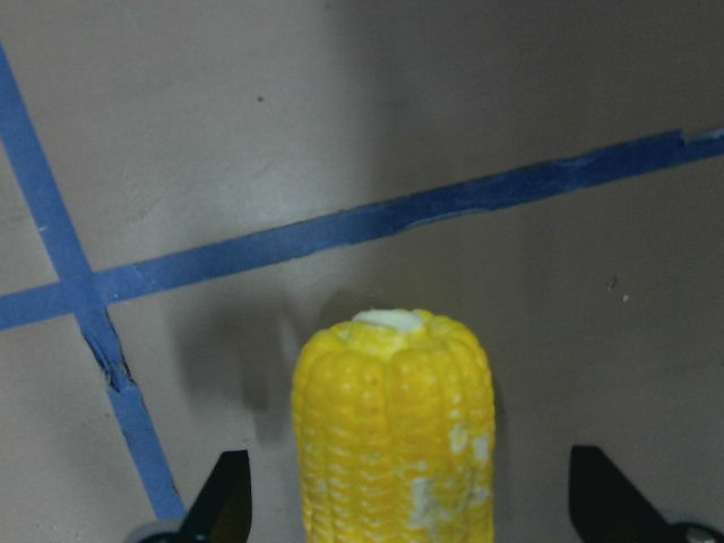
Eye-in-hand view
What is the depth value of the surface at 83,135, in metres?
0.13 m, roughly.

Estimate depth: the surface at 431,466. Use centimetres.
Depth: 12 cm.

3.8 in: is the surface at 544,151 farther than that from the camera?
Yes.

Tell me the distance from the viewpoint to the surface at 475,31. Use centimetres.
About 13 cm.

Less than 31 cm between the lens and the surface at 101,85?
Yes.

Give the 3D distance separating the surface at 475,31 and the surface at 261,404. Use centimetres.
About 12 cm, straight-line.

